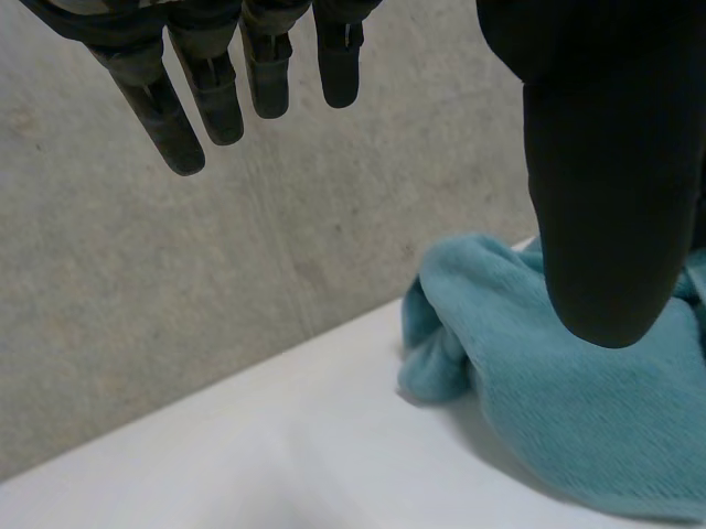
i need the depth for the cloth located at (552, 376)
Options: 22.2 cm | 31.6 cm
31.6 cm
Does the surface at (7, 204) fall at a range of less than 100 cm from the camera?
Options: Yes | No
Yes
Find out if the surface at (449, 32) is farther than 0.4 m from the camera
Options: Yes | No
Yes
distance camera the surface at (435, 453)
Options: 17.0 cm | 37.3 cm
37.3 cm
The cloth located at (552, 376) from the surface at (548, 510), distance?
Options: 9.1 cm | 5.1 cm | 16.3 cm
9.1 cm
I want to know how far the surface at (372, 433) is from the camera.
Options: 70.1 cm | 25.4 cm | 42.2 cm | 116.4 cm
42.2 cm
